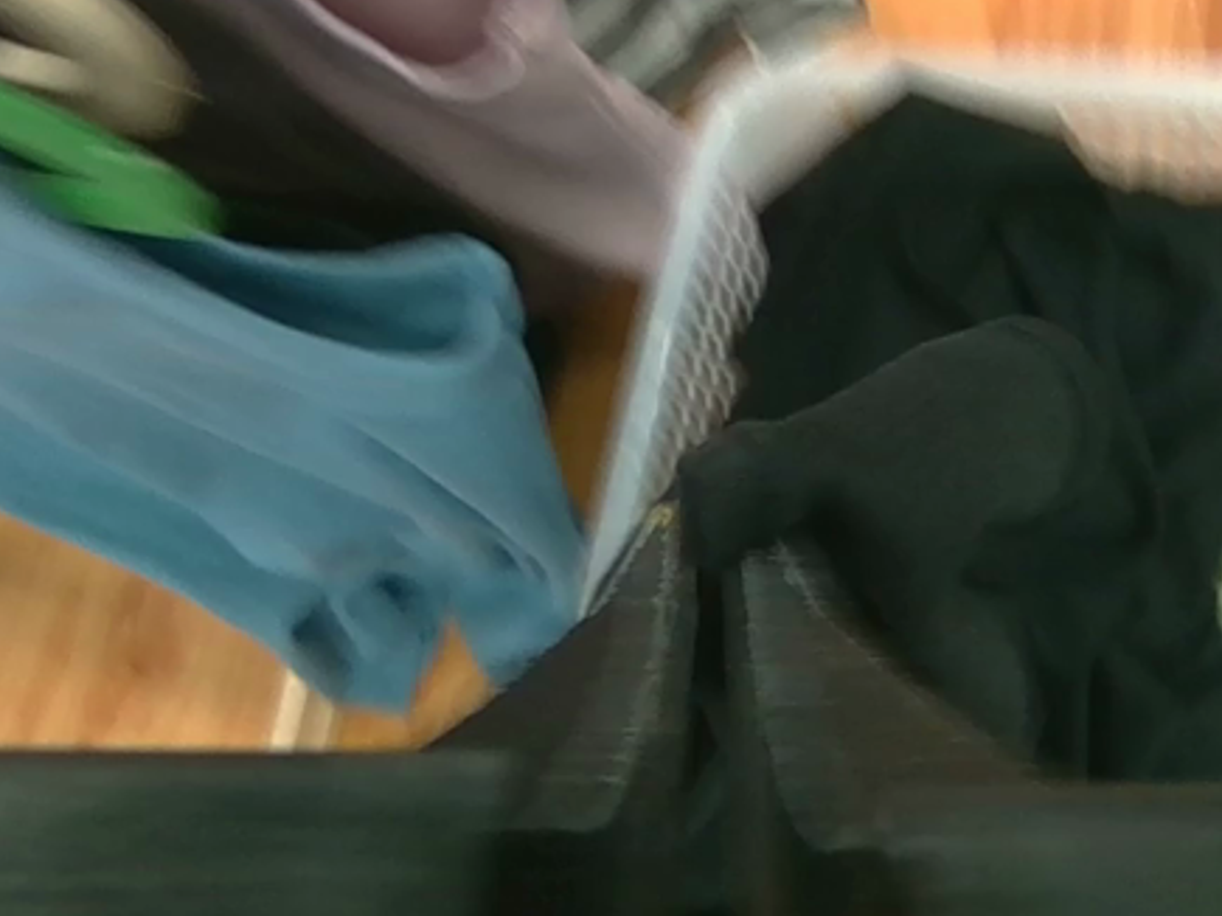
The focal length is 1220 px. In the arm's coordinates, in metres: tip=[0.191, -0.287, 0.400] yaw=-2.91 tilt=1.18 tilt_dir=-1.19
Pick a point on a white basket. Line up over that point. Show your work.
White basket: at (1203, 136)
Going straight down, the gripper lands at: (1024, 674)
Offset right in the image ~ 0.084 m
Offset up in the image ~ 0.191 m
Image right, in the arm's axes = (cos(yaw), sin(yaw)) = (cos(-2.91), sin(-2.91)) = (-0.973, -0.230)
Image up, in the arm's axes = (-sin(yaw), cos(yaw)) = (0.230, -0.973)
Move = offset right * image right + offset up * image up = 0.084 * (-0.973, -0.230) + 0.191 * (0.230, -0.973) = (-0.038, -0.205) m
New position = tip + move = (0.191, -0.287) + (-0.038, -0.205) = (0.153, -0.492) m
Length of the move = sqrt((-0.038)**2 + (-0.205)**2) = 0.208 m
Lined up to begin with (within 0.02 m)? 0.208 >= 0.02, so no
